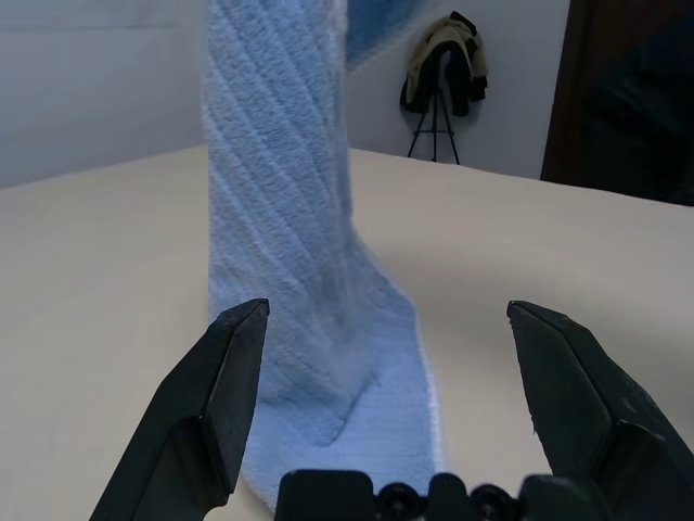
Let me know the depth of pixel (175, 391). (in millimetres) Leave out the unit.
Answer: 79
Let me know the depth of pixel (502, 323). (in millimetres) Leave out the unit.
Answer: 320
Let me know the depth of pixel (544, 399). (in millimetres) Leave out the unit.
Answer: 96
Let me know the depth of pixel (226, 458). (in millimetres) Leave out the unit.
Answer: 83
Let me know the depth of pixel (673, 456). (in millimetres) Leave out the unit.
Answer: 64
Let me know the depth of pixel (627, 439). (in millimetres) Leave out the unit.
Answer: 70
